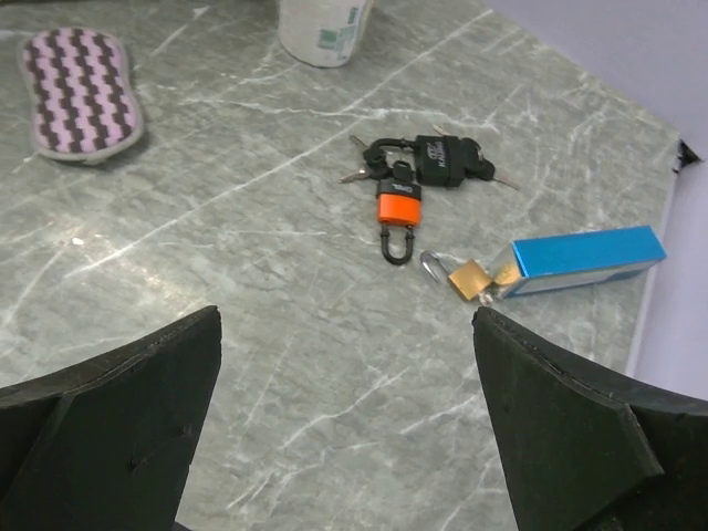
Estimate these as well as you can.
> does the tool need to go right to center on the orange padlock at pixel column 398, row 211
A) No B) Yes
B
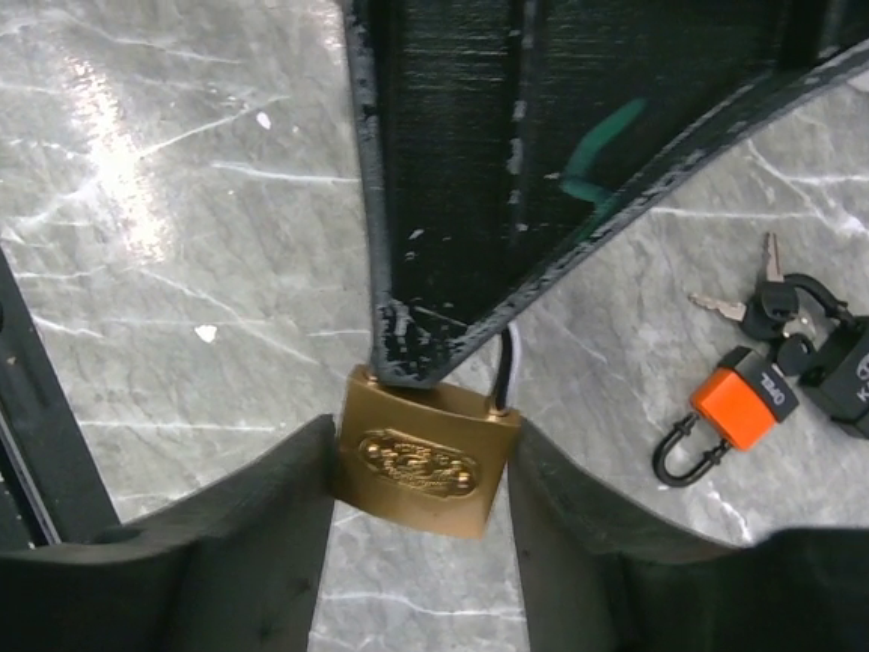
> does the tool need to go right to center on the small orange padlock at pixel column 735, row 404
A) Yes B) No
A
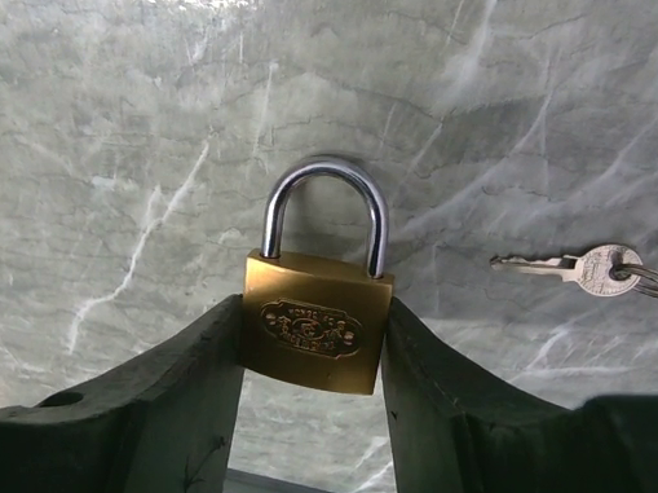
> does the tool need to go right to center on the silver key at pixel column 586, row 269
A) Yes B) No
A
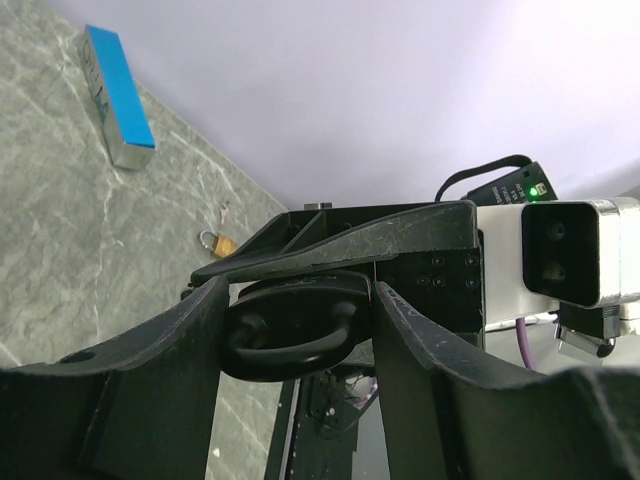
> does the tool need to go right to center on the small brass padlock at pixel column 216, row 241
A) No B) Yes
A
